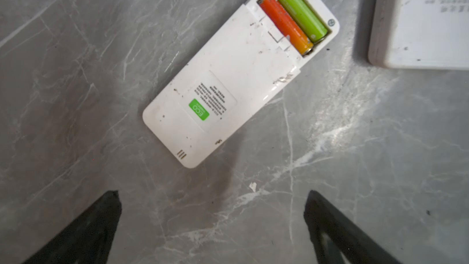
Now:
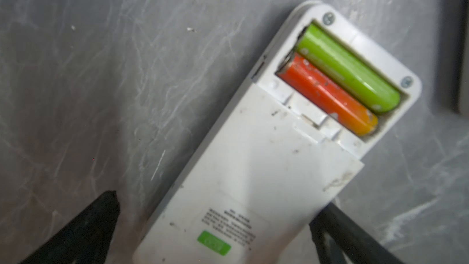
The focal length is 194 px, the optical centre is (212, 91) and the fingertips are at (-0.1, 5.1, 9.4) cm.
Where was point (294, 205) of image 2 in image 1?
[254, 90]
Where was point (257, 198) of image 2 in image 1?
[232, 81]
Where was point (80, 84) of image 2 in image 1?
out of view
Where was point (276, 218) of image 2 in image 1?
[241, 98]
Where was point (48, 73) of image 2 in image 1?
out of view
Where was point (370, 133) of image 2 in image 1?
[307, 52]
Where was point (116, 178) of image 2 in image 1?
[141, 66]
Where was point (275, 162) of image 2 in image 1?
[247, 57]
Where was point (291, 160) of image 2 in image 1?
[257, 58]
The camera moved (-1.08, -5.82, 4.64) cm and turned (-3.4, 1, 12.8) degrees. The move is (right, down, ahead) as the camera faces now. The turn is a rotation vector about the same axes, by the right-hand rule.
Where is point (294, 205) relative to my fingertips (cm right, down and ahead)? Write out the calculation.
Same point in image 1: (254, 90)
Lens distortion: small
Without the rotation = (254, 90) rotated by (3.4, -1, -12.8) degrees = (248, 70)
Parallax in y = 70 - 205 = -135 px
Pixels from centre = 70 - 91 = -21 px
Depth = (focal length * move down - pixels from centre * move ahead) / parallax = (194 * (-5.82) - (-21) * 4.64) / (-135) = (-1129.08 - (-97.44)) / (-135) = -1031.64 / (-135) = 7.6 cm
Right of the camera: about 3.3 cm
Down from the camera: about 4.2 cm
Offset = (right, down, depth) - fingertips = (3.3, 4.2, 7.6) - (-0.1, 5.1, 9.4) = (3.4, -0.9, -1.8) cm
Between the fingers? maybe
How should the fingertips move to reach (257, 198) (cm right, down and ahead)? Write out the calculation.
Same point in image 1: (232, 81)
Lens distortion: small
Without the rotation = (232, 81) rotated by (3.4, -1, -12.8) degrees = (225, 66)
Parallax in y = 66 - 198 = -132 px
Pixels from centre = 66 - 91 = -25 px
Depth = (focal length * move down - pixels from centre * move ahead) / parallax = (194 * (-5.82) - (-25) * 4.64) / (-132) = (-1129.08 - (-116)) / (-132) = -1013.08 / (-132) = 7.7 cm
Right of the camera: about 1.8 cm
Down from the camera: about 3.9 cm
Offset = (right, down, depth) - fingertips = (1.8, 3.9, 7.7) - (-0.1, 5.1, 9.4) = (1.9, -1.2, -1.7) cm
Between the fingers? no
